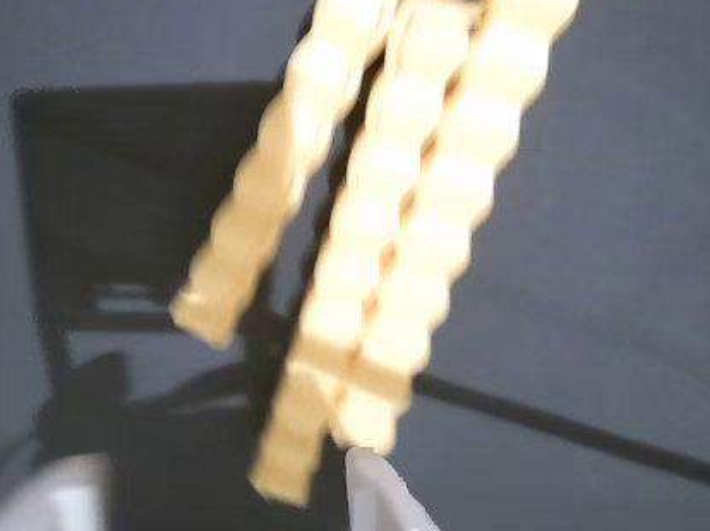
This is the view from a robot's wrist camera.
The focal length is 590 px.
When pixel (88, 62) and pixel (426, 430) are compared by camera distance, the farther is pixel (426, 430).
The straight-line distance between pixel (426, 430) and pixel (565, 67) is 0.069 metres.
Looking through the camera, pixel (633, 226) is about 0.103 metres away.
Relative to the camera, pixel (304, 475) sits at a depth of 0.111 metres.
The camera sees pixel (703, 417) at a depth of 0.115 metres.
